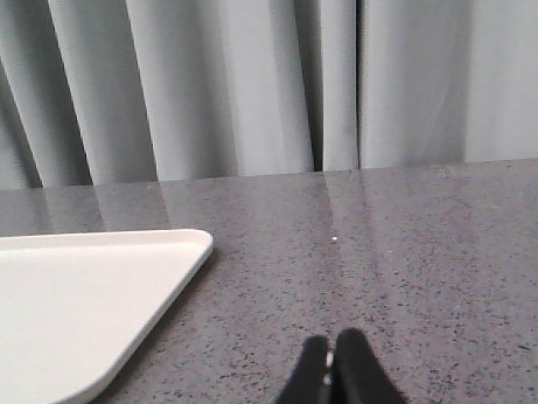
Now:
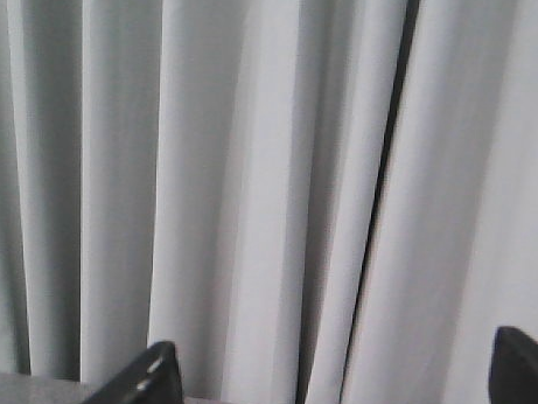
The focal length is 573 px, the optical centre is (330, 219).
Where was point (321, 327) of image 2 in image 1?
[324, 74]
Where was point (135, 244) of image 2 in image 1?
[113, 30]
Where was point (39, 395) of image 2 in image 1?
[51, 196]
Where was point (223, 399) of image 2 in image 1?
[239, 175]
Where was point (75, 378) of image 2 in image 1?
[89, 189]
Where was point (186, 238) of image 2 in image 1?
[161, 4]
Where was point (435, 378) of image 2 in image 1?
[456, 115]
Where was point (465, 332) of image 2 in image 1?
[480, 54]
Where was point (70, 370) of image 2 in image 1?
[82, 181]
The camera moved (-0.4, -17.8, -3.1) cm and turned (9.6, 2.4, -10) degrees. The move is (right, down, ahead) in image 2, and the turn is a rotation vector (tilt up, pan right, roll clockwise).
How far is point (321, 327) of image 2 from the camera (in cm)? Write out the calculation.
In image 1: (324, 74)
Lens distortion: small
With the camera's turn undone = (324, 74) rotated by (-9.6, -2.4, 10) degrees = (317, 171)
Disparity in y = 171 - 327 = -156 px
Pixels from centre = 171 - 219 = -48 px
Depth = (focal length * move down - pixels from centre * move ahead) / disparity = (573 * (-17.8) - (-48) * (-3.1)) / (-156) = (-10199.4 - 148.8) / (-156) = -10348.2 / (-156) = 66.3 cm
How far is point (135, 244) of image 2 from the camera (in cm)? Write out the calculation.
In image 1: (113, 30)
Lens distortion: small
With the camera's turn undone = (113, 30) rotated by (-9.6, -2.4, 10) degrees = (123, 94)
Disparity in y = 94 - 244 = -150 px
Pixels from centre = 94 - 219 = -125 px
Depth = (focal length * move down - pixels from centre * move ahead) / disparity = (573 * (-17.8) - (-125) * (-3.1)) / (-150) = (-10199.4 - 387.5) / (-150) = -10586.9 / (-150) = 70.6 cm
